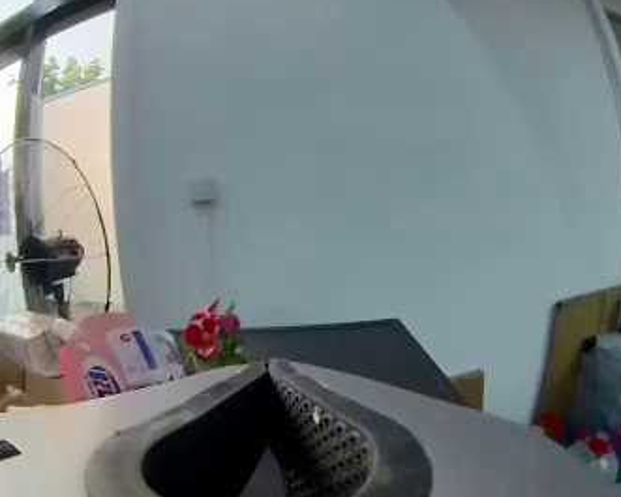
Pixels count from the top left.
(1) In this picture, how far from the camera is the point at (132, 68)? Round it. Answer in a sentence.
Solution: The camera is separated from the point at (132, 68) by 0.83 m.
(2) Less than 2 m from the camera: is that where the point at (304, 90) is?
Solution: Yep.
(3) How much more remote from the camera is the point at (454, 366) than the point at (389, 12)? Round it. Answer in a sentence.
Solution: The range offset of the point at (454, 366) beyond the point at (389, 12) is 0.18 m.
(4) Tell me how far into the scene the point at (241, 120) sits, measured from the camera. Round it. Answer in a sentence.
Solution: In camera coordinates, the point at (241, 120) has a depth of 0.89 m.
